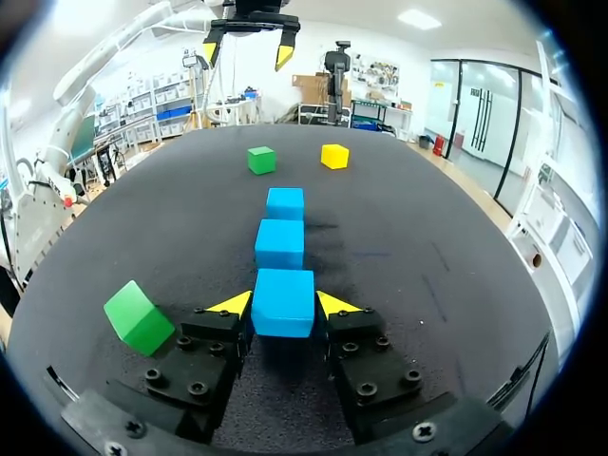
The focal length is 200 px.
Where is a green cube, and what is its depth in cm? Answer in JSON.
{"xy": [260, 157], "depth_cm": 26.2}
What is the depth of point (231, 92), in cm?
352.7
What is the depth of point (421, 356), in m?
0.083
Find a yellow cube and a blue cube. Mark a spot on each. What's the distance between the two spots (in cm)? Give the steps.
Yellow cube: at (334, 154), depth ≈ 28.3 cm
Blue cube: at (283, 294), depth ≈ 9.4 cm
Gap in the image plane ≈ 15.2 cm
Depth gap = 28.3 − 9.4 = 18.9 cm
Distance = √(gap in the image plane² + depth gap²) = √(15.2² + 18.9²) = 24.3 cm
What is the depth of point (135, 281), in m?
0.122
